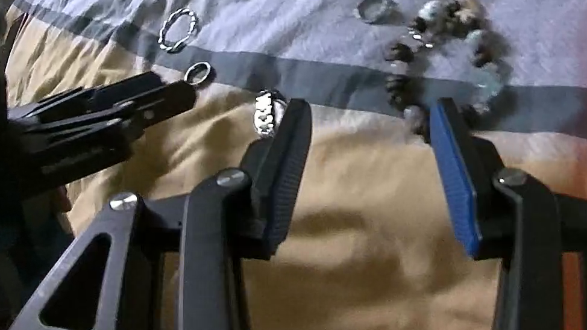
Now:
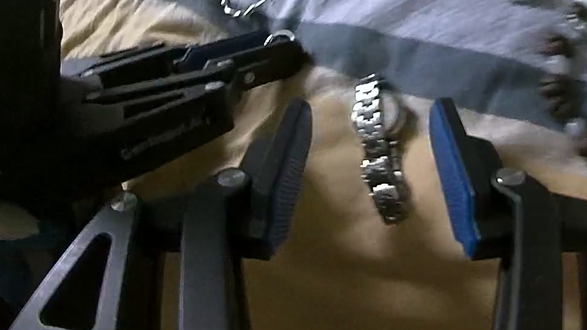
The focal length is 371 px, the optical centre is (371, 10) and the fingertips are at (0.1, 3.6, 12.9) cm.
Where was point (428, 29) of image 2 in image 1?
[305, 50]
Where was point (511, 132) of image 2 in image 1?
[363, 121]
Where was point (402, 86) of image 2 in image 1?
[288, 95]
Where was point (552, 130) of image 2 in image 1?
[395, 117]
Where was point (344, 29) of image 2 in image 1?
[247, 56]
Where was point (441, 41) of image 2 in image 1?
[313, 58]
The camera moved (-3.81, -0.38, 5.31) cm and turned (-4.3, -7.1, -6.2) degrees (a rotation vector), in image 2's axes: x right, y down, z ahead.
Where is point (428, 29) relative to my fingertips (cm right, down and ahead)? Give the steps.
Match in image 1: (305, 50)
Lens distortion: small
Corrected for the turn = (305, 50) rotated by (4.3, 7.1, 6.2) degrees = (349, 17)
Parallax in x = 349 - 428 = -79 px
Pixels from centre = 349 - 371 = -22 px
Depth = (focal length * move right - pixels from centre * move ahead) / parallax = (371 * (-3.81) - (-22) * 5.31) / (-79) = (-1413.51 - (-116.82)) / (-79) = -1296.69 / (-79) = 16.4 cm
Right of the camera = (x - centre x) * depth / focal length = (428 - 371) * 16.4 / 371 = 2.5 cm
Down from the camera = (y - centre y) * depth / focal length = (29 - 10) * 16.4 / 371 = 0.8 cm
From the fingertips = (right, down, depth) - fingertips = (2.5, 0.8, 16.4) - (0.1, 3.6, 12.9) = (2.4, -2.8, 3.5) cm
Between the fingers? no
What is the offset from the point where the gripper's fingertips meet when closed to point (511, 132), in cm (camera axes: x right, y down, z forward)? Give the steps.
Match in image 1: (363, 121)
Lens distortion: too large to triangulate
Estimated depth ≈ 12.2 cm
Right of the camera ≈ 5.1 cm
Down from the camera ≈ 4.4 cm
From the fingertips = (right, down, depth) - fingertips = (5.1, 4.4, 12.2) - (0.1, 3.6, 12.9) = (5.0, 0.8, -0.7) cm
Between the fingers? maybe
